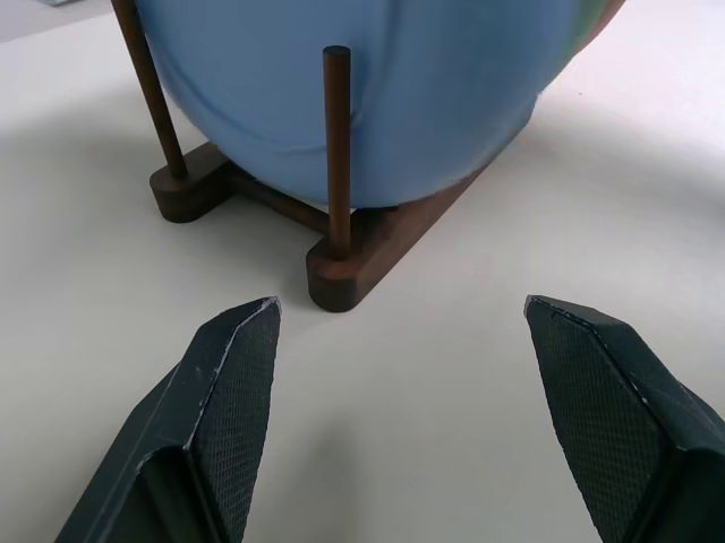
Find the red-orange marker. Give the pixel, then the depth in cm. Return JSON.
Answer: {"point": null, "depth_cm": null}
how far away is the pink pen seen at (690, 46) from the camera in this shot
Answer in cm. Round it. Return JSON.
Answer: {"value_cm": null}
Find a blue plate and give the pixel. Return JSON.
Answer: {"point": [364, 102]}
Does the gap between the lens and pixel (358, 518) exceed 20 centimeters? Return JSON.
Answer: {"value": false}
